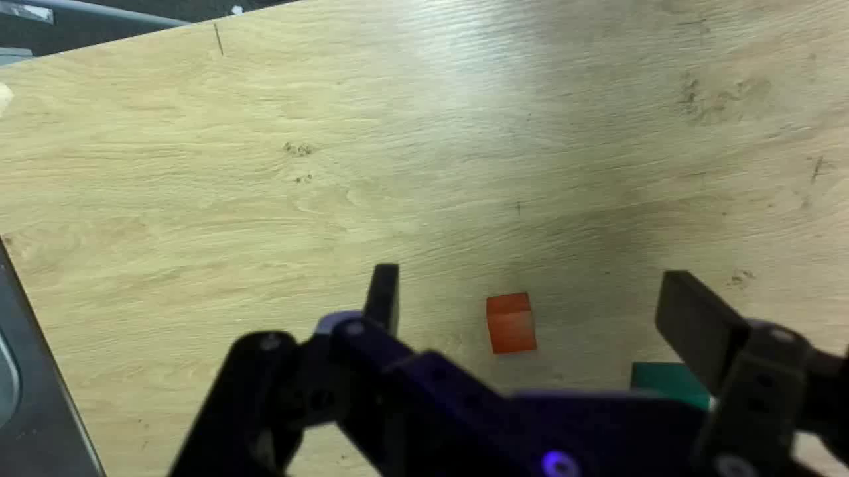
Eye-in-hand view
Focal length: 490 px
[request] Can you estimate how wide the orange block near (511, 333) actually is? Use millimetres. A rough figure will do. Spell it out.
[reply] thirty-nine millimetres
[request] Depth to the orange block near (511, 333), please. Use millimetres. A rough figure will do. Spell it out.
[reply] four hundred twenty-nine millimetres
